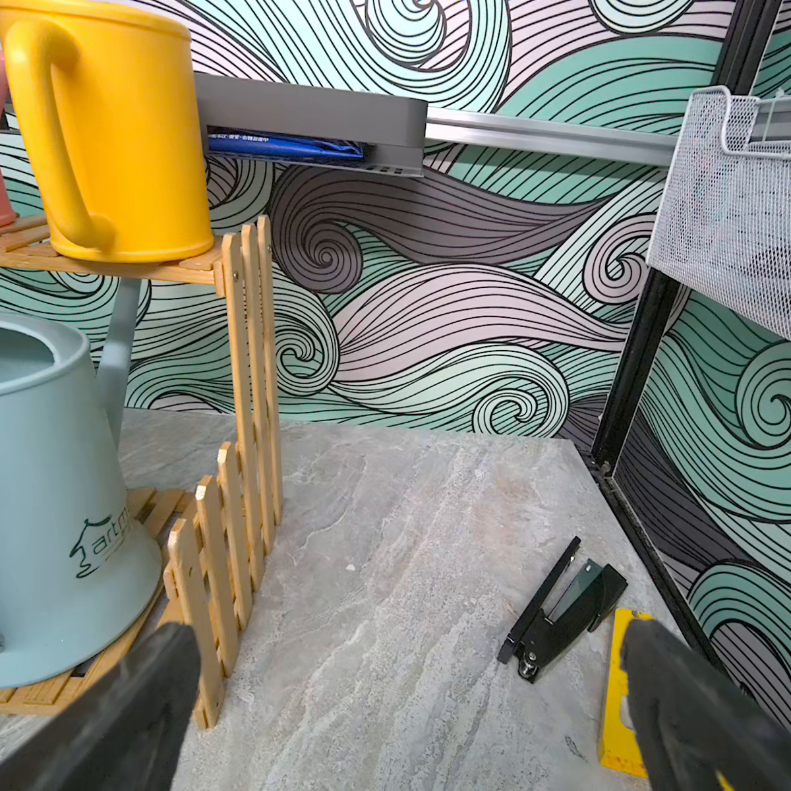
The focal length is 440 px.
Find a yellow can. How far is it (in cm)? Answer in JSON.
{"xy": [101, 84], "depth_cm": 22.6}
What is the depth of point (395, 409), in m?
0.677
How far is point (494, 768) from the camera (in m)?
0.304
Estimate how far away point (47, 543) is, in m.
0.279
